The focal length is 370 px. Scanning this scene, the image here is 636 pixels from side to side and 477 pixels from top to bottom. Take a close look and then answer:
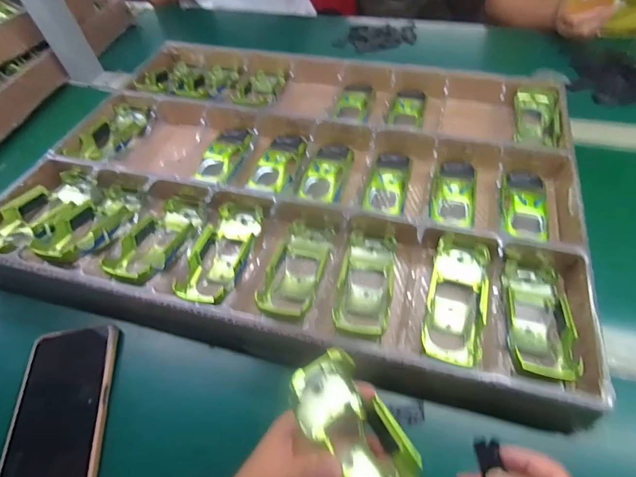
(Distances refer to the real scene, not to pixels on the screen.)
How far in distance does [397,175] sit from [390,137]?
0.07 meters

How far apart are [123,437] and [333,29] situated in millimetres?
1017

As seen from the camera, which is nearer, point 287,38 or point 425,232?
point 425,232

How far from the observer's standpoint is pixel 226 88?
23.97 inches

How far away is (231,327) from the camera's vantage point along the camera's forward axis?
345 millimetres

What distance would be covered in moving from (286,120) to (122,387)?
37.5 cm

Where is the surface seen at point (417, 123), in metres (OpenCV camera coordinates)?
(0.143, -0.164, 0.522)

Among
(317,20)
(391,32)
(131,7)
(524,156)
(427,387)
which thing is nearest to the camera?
(427,387)

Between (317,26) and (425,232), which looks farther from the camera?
(317,26)

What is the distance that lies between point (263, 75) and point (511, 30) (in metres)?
0.51

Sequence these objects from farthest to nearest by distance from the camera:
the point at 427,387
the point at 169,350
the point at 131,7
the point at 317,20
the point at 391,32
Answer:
the point at 317,20 → the point at 131,7 → the point at 391,32 → the point at 169,350 → the point at 427,387

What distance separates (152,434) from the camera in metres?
0.35

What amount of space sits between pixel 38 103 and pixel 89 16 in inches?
8.03

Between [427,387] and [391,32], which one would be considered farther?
[391,32]

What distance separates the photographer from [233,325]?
34.4 cm

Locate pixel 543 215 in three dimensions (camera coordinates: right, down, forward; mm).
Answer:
(250, -25, 397)

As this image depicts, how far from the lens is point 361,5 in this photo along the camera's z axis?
5.470ft

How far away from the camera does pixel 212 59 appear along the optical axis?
0.64 meters

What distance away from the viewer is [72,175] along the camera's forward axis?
50.6cm

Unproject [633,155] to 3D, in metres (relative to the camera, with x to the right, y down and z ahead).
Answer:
(0.435, -0.115, 0.488)

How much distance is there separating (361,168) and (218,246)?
0.702 feet

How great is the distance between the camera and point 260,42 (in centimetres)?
98.3

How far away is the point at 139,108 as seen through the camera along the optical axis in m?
0.58
